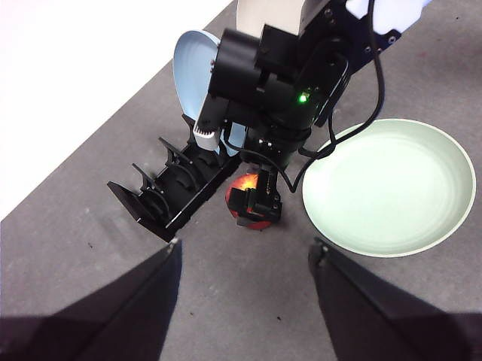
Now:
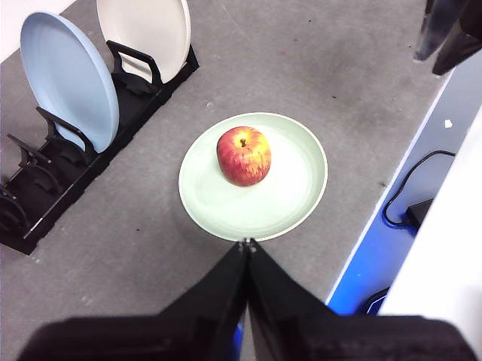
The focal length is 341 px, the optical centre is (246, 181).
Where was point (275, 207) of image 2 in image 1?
[407, 222]
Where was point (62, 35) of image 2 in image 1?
[208, 49]
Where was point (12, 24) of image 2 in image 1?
[164, 42]
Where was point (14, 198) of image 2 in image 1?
[162, 192]
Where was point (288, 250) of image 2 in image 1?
[421, 272]
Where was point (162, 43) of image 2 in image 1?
hidden
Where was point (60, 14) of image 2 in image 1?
[206, 29]
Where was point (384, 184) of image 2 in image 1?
out of view
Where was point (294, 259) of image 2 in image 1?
[427, 282]
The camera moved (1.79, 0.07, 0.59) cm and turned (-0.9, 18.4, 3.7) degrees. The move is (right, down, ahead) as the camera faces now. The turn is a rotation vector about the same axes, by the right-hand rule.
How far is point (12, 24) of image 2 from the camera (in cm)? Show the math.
In image 1: (164, 42)
Lens distortion: small
Corrected for the turn = (164, 42) rotated by (0.9, -18.4, -3.7) degrees = (21, 24)
Disparity in x = 21 - 12 = 9 px, too small to triangulate
Depth ≈ 71.7 cm
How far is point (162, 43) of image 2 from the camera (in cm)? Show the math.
In image 1: hidden, so can't triangulate
Depth ≈ 55.7 cm
